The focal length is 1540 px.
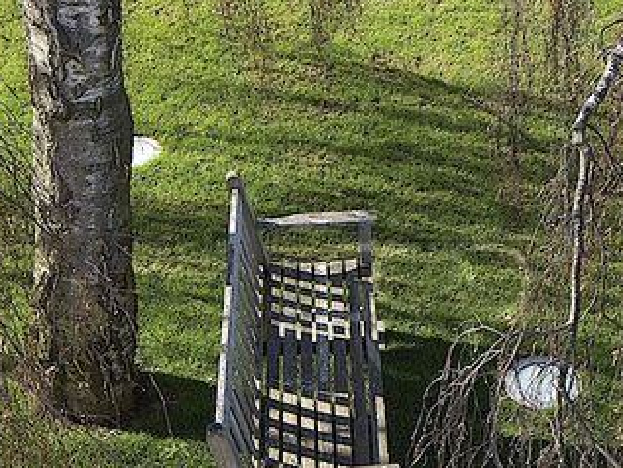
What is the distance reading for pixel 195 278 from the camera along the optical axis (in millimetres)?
6109

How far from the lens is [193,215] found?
6.43 m

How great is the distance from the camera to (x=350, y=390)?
503cm

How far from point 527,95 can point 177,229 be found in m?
1.60

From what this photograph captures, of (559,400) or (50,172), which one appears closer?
(559,400)

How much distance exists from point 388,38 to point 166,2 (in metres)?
1.18

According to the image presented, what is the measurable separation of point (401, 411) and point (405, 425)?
63 millimetres

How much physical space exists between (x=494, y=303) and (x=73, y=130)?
6.25ft

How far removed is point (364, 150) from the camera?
265 inches

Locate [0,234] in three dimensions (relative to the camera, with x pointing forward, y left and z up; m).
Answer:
(3.54, 0.70, 0.00)

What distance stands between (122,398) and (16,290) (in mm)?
863

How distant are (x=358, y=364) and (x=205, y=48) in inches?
110

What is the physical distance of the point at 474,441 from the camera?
5.39m

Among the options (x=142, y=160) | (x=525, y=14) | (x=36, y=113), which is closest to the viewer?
(x=36, y=113)

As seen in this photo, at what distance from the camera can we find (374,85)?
714 cm

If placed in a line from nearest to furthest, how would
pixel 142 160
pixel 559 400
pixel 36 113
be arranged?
1. pixel 559 400
2. pixel 36 113
3. pixel 142 160

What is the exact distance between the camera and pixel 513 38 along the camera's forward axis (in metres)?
5.23

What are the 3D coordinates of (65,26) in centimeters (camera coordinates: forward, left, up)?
(457, 71, 61)

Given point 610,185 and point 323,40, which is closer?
point 610,185

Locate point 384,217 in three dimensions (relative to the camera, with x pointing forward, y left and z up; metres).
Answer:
(6.37, -0.30, 0.07)

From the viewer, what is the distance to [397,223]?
6338 millimetres

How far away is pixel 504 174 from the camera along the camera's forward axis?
6438 mm

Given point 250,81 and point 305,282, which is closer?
point 305,282
